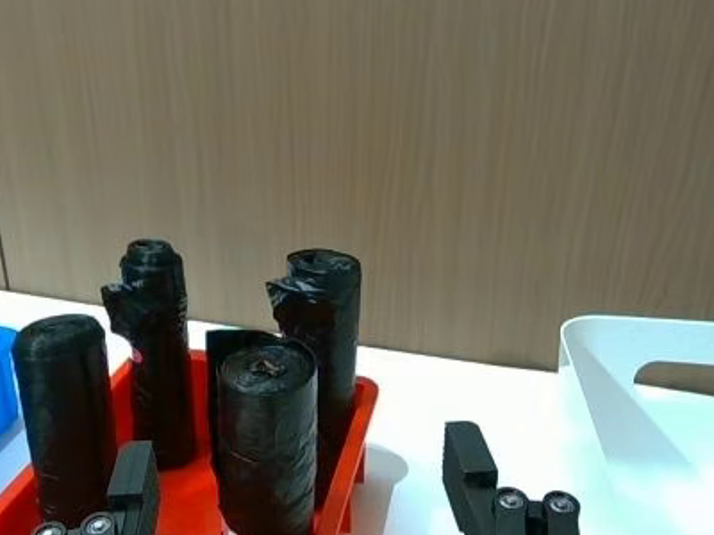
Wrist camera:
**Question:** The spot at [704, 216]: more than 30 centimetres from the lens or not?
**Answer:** yes

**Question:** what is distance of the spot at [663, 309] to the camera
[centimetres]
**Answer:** 58.9

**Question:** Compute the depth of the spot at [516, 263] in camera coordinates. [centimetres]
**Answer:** 60.1

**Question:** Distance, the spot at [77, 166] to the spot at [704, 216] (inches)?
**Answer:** 21.5

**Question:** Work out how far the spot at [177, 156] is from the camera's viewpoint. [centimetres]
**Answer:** 63.3

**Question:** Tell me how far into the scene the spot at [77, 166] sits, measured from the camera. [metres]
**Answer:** 0.661

